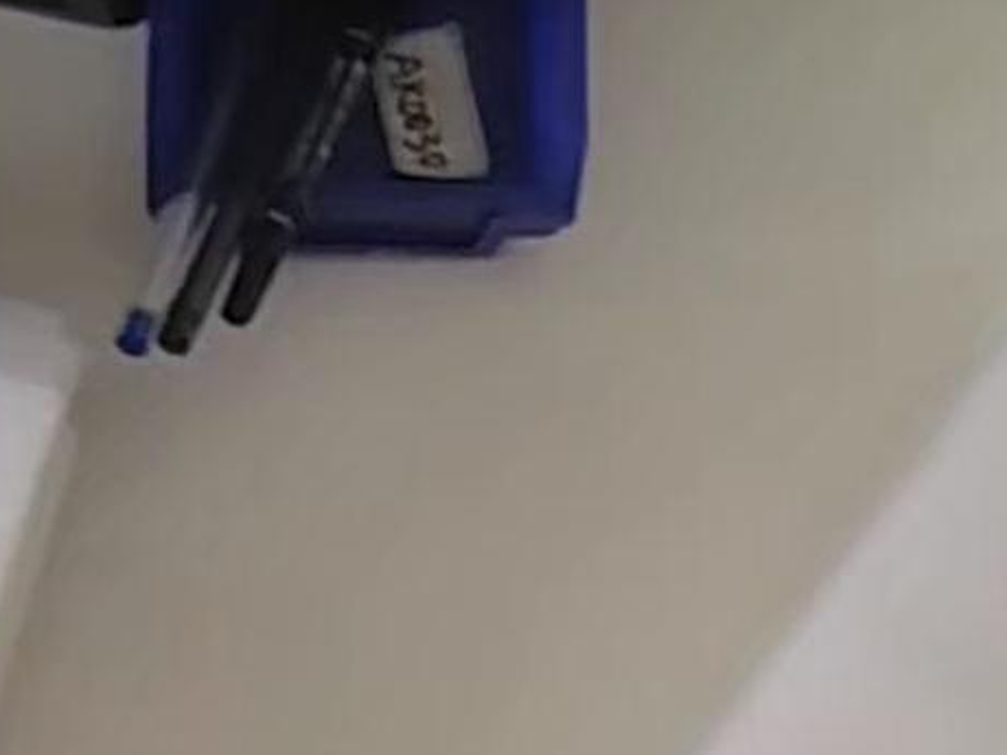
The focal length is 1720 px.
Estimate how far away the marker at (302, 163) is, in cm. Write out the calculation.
Opposite edges: (374, 34), (223, 321)
True span parallel to the image plane: about 7.7 cm
Apparent span = sqrt((374 - 223)^2 + (321 - 34)^2) = 324 px
Depth = focal length * true span / apparent span = 1720 * 7.7 / 324 = 40.9 cm
